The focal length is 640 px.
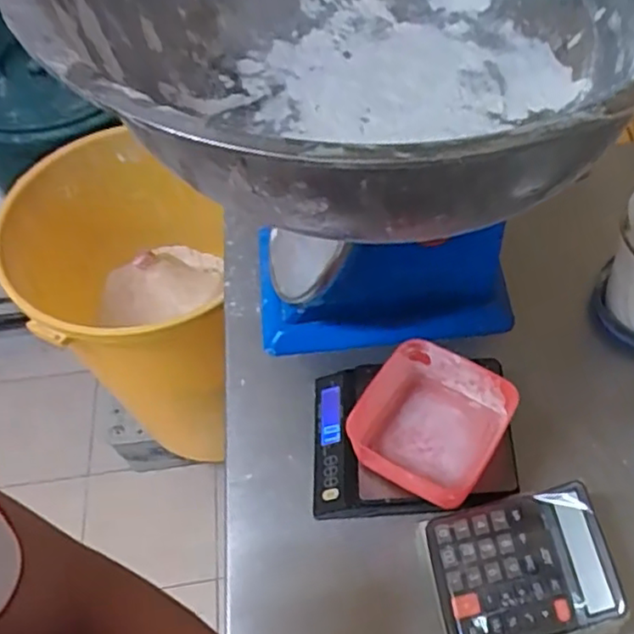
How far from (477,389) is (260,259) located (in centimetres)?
33.9

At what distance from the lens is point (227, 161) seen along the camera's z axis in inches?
14.88

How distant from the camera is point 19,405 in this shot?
190.0 centimetres

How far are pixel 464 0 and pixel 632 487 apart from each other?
48.7 cm

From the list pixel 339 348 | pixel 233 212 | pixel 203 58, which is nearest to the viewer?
pixel 203 58

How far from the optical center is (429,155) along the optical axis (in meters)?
0.309

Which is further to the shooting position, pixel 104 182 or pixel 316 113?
pixel 104 182

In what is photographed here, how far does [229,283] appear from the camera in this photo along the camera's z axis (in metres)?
0.819

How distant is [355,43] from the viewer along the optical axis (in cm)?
59.6

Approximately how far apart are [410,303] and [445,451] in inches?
7.77

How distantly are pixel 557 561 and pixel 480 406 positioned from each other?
0.170 meters

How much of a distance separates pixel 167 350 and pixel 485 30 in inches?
26.30

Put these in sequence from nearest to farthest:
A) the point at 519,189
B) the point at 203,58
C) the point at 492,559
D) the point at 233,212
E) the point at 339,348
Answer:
the point at 519,189 → the point at 492,559 → the point at 203,58 → the point at 339,348 → the point at 233,212

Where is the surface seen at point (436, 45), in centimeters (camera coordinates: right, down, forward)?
(10.8, -22.9, 58.1)

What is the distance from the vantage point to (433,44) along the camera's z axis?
23.01 inches

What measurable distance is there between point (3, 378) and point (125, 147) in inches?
37.16

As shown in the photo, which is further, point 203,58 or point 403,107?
point 203,58

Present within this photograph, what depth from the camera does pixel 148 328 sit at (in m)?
0.965

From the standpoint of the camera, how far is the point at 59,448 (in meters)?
1.953

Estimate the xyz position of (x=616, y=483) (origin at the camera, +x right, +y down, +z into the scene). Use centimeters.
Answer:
(30.5, 16.9, 60.0)

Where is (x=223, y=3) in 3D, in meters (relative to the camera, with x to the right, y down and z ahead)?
(-0.072, -0.264, 0.622)

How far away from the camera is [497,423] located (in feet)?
1.954

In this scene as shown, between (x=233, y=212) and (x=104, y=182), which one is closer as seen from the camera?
(x=233, y=212)
